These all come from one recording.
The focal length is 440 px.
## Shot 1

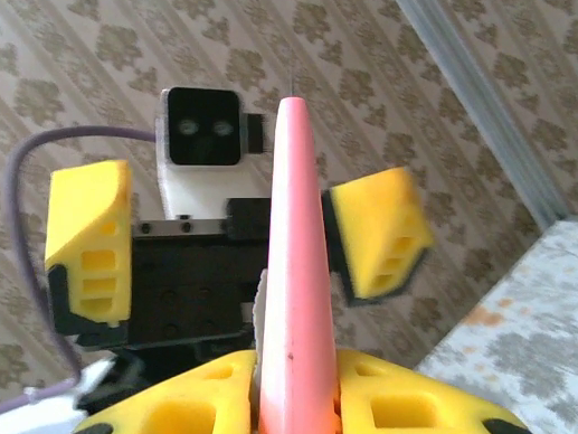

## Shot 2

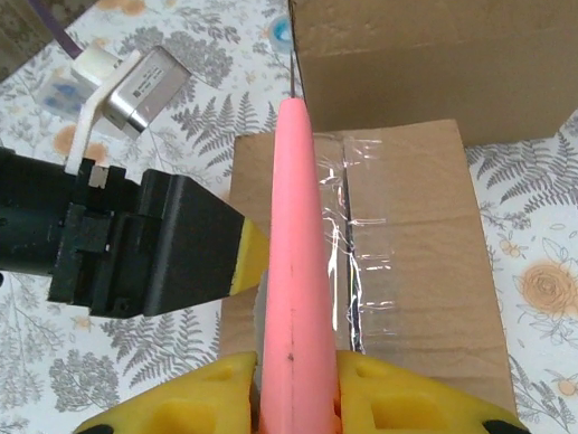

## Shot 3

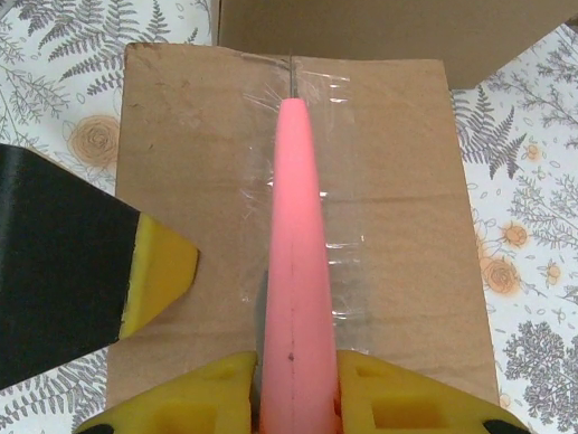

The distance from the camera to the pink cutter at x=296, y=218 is 9.0 centimetres.
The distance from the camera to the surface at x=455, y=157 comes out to 17.9 centimetres.
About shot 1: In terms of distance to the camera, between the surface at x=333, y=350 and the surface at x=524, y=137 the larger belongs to the surface at x=524, y=137.
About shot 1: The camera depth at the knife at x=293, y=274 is 8.3 centimetres.
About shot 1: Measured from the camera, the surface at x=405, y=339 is 81.0 centimetres away.
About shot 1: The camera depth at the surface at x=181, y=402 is 7.2 centimetres.
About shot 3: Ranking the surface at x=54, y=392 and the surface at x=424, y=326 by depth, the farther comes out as the surface at x=54, y=392.
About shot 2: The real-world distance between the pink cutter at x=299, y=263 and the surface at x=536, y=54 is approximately 29.2 centimetres.
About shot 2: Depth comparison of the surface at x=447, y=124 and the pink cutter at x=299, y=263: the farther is the surface at x=447, y=124.
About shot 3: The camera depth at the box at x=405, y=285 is 16.6 centimetres.
